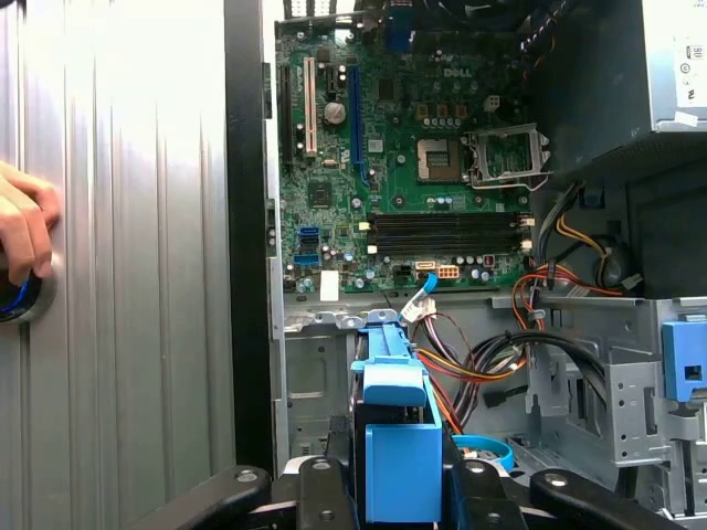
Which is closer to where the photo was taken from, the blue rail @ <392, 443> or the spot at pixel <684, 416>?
Between the blue rail @ <392, 443> and the spot at pixel <684, 416>, the one closer to the camera is the blue rail @ <392, 443>.
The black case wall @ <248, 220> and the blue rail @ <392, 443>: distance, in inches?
distance from the black case wall @ <248, 220> to the blue rail @ <392, 443> is roughly 5.8 inches
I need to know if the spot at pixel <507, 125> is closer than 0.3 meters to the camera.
No
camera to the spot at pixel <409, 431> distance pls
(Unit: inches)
From where the picture was taken, the spot at pixel <409, 431> is about 4.7 inches away.
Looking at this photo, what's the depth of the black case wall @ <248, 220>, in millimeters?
The camera sees the black case wall @ <248, 220> at a depth of 229 millimeters.
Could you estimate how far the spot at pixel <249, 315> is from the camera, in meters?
Looking through the camera, the spot at pixel <249, 315> is about 0.226 meters away.
